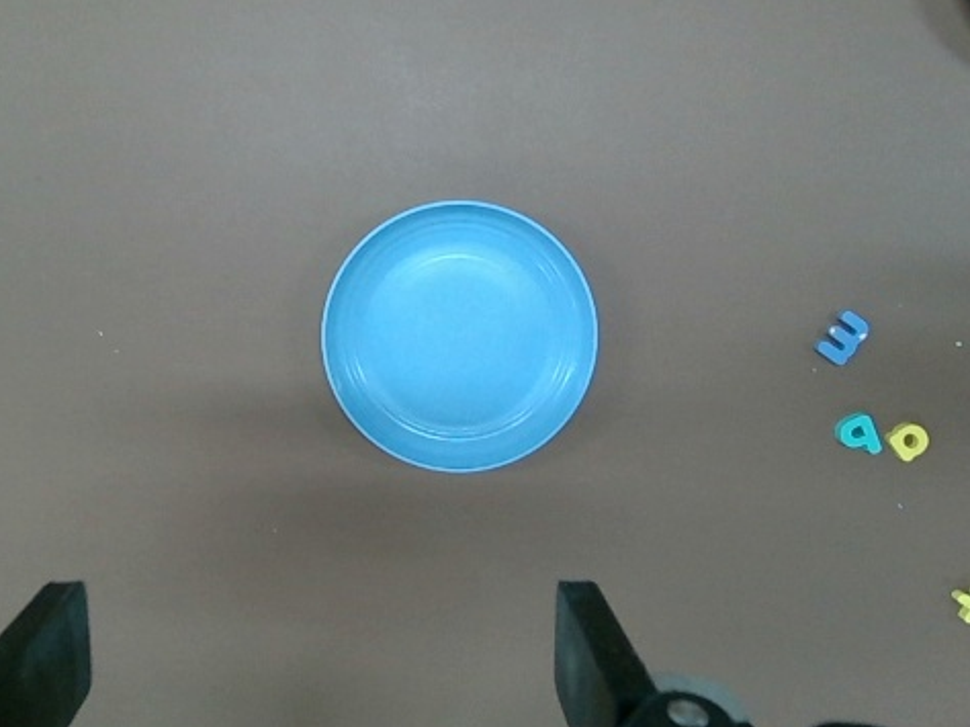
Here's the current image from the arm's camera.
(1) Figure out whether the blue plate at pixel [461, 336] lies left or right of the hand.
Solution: Right
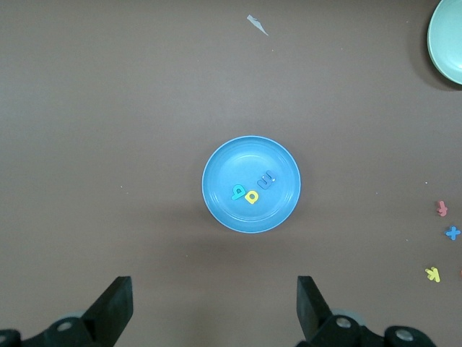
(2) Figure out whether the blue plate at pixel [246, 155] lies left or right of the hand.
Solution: Right
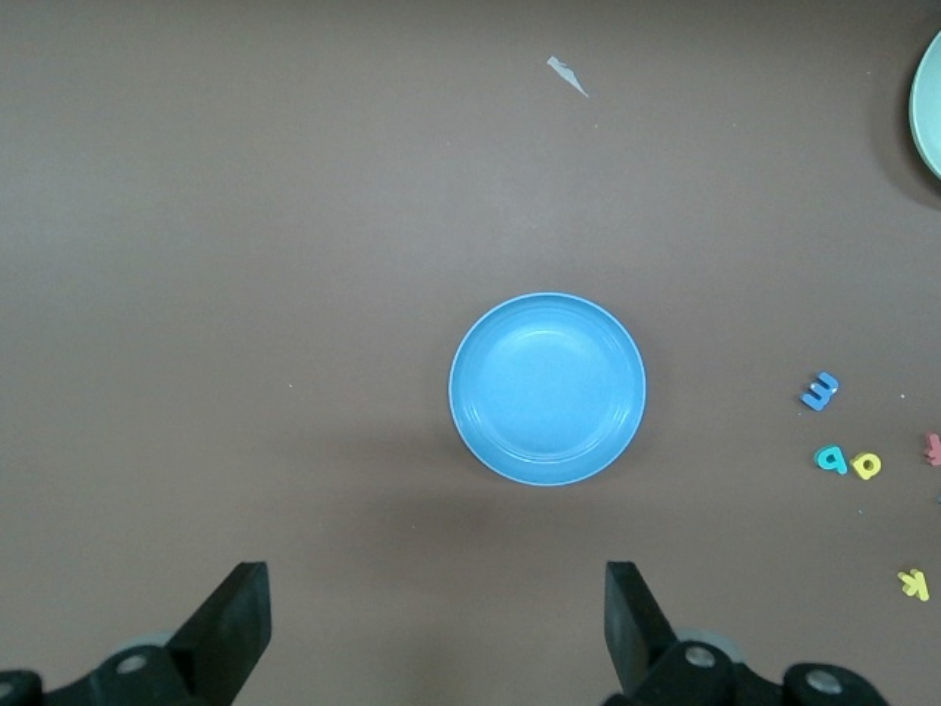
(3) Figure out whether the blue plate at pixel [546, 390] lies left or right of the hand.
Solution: Right
